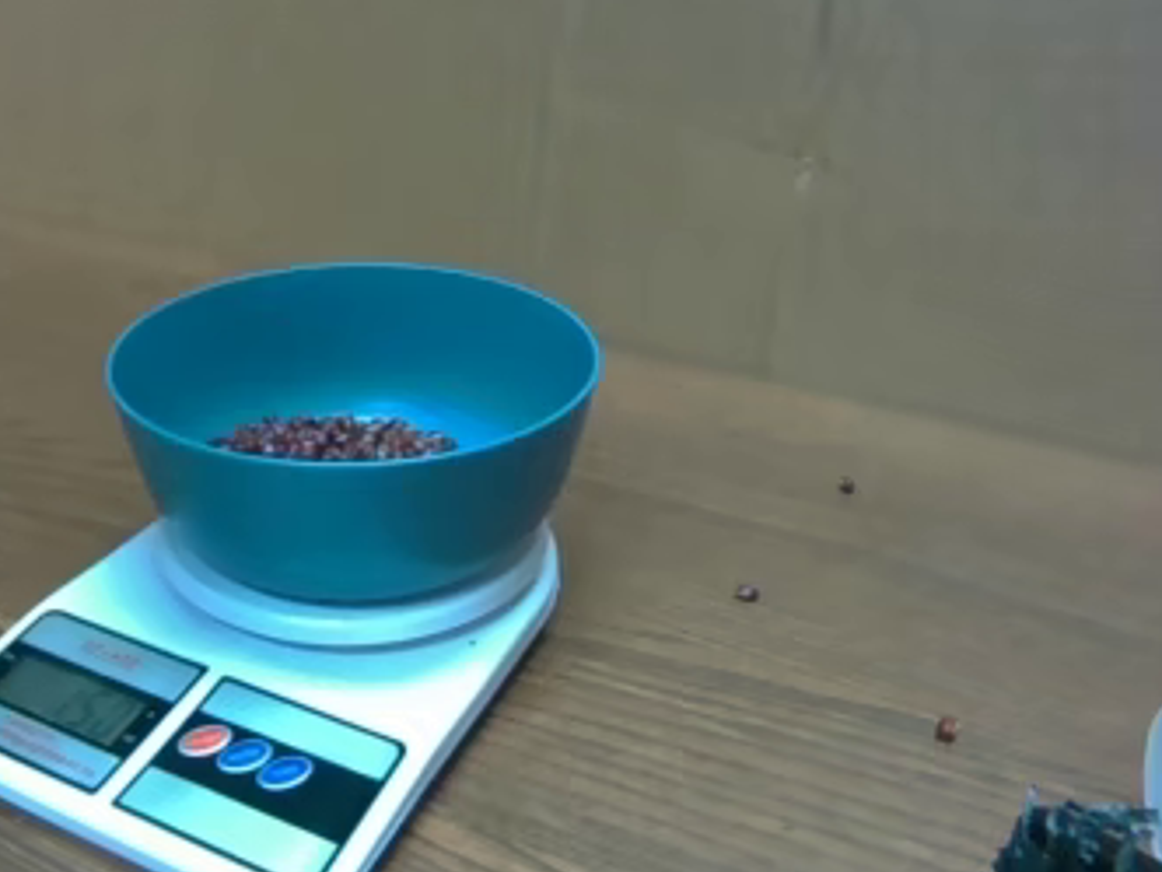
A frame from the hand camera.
Operator: Quick check: the bowl at pixel column 446, row 348 wider than 9.4 cm?
Robot: yes
Operator: Determine whether the scale or the bowl at pixel column 446, row 348 is closer to the camera.
Robot: the scale
Operator: Between the scale at pixel column 215, row 719 and the bowl at pixel column 446, row 348, how far is it, in centimeters? No need to be exact.
Robot: approximately 18 cm
